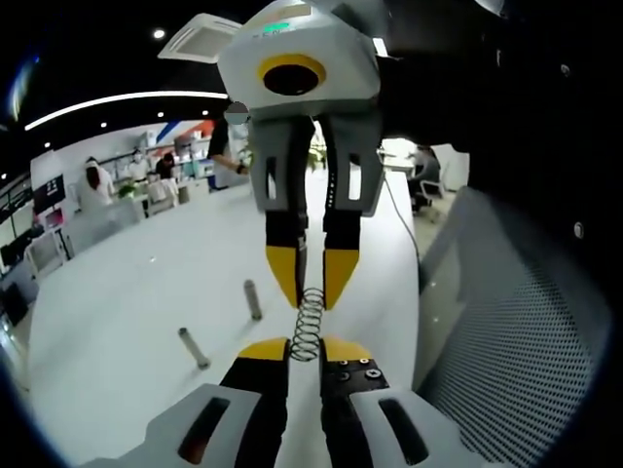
Q1. Point [421, 279] is how far from the camera? A rough figure will do.
A1. 13 inches

Q2. From the camera, how far is point [373, 226]? A rough figure will do.
A2. 21 inches

Q3. In this image, is point [359, 310] over 4.8 inches away from the camera?
A3. yes

Q4. From where the camera stands, is point [423, 367] or point [378, 184] closer?
A4. point [378, 184]

Q5. does point [426, 175] exceed 160 inches in distance from the camera
A5. no

Q6. If I'm looking through this camera, how far away is point [170, 98]? A rough figure will do.
A6. 117 inches

